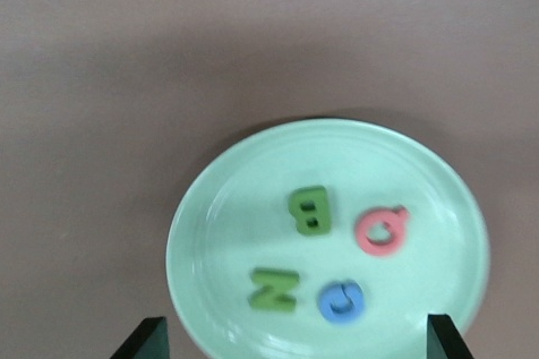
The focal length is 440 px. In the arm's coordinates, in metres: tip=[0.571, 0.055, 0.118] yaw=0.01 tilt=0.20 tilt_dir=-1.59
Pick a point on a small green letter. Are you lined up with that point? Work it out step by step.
Small green letter: pixel (307, 204)
Where the gripper would land: (307, 202)
Gap right in the image ≈ -0.001 m
Gap up in the image ≈ -0.003 m
Image right, in the arm's axes = (cos(yaw), sin(yaw)) = (cos(0.01), sin(0.01)) = (1.000, 0.010)
Image up, in the arm's axes = (-sin(yaw), cos(yaw)) = (-0.010, 1.000)
Move = gap right · image right + gap up · image up = -0.001 · (1.000, 0.010) + (-0.003) · (-0.010, 1.000) = (-0.001, -0.003) m
Goal = tip + move = (0.571, 0.055) + (-0.001, -0.003) = (0.570, 0.052) m
Distance to move = √((-0.001)² + (-0.003)²) = 0.003 m
Lined up (within 0.02 m)? 0.003 < 0.02, so yes
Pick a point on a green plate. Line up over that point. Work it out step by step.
Green plate: pixel (234, 224)
Where the gripper would land: (307, 202)
Gap right in the image ≈ -0.047 m
Gap up in the image ≈ -0.017 m
Image right, in the arm's axes = (cos(yaw), sin(yaw)) = (cos(0.01), sin(0.01)) = (1.000, 0.010)
Image up, in the arm's axes = (-sin(yaw), cos(yaw)) = (-0.010, 1.000)
Move = gap right · image right + gap up · image up = -0.047 · (1.000, 0.010) + (-0.017) · (-0.010, 1.000) = (-0.047, -0.017) m
Goal = tip + move = (0.571, 0.055) + (-0.047, -0.017) = (0.524, 0.038) m
Distance to move = √((-0.047)² + (-0.017)²) = 0.050 m
Already lined up (within 0.02 m)? 0.050 ≥ 0.02, so no
